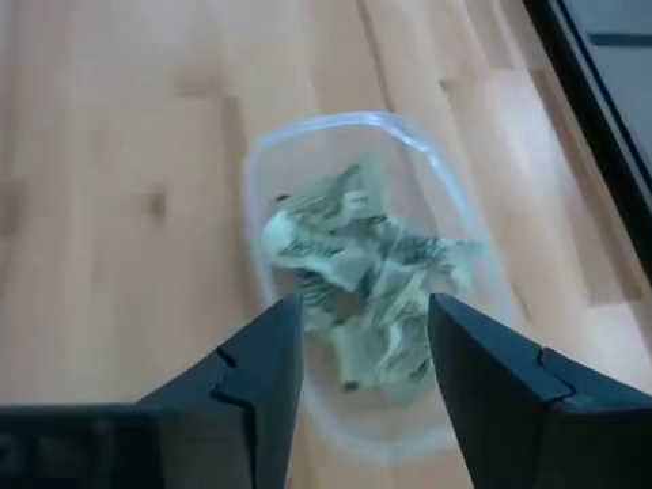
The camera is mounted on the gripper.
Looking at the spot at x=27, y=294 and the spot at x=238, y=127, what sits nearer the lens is the spot at x=27, y=294.
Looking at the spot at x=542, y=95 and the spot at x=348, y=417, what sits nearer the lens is the spot at x=348, y=417.
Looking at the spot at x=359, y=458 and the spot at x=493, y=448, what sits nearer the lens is the spot at x=493, y=448.
